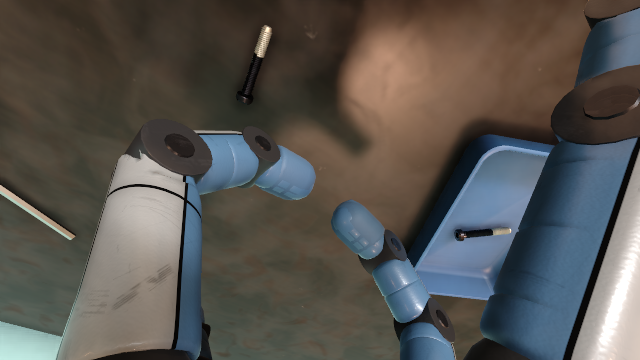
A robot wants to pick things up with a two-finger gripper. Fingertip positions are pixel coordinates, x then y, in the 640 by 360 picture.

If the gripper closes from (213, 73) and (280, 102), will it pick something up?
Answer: Yes

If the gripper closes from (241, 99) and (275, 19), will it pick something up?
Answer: No

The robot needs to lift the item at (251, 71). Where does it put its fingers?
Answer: [[213, 48], [293, 89]]

